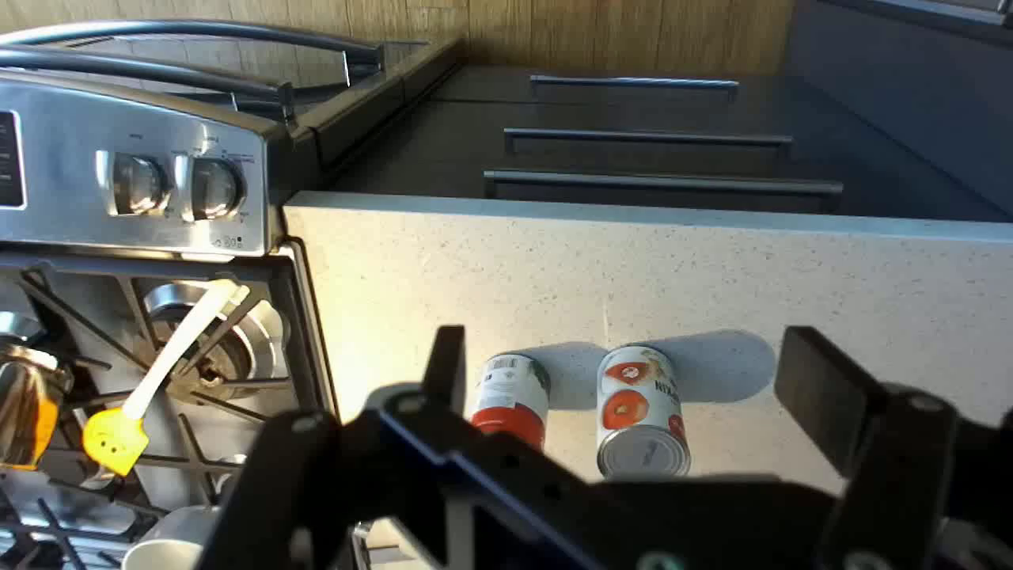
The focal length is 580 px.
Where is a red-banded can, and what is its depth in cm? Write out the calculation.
Position in the image: (510, 396)
Edges: (479, 388), (549, 406)
Size in the image = sqrt((549 - 479)^2 + (406 - 388)^2) = 72 px
True size: about 6.7 cm
Distance = focal length * true size / size in the image = 580 * 6.7 / 72 = 54.0 cm
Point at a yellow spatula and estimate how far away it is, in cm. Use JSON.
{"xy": [115, 435], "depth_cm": 61.2}
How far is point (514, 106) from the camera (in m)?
0.88
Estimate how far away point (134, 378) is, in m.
0.60
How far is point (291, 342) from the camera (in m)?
0.55
